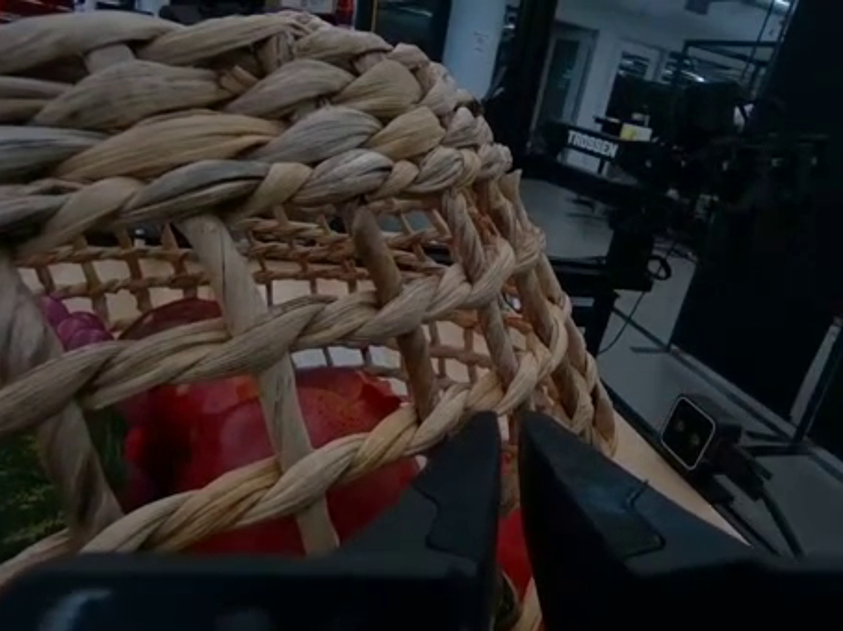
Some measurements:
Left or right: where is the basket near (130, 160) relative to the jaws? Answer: Left.
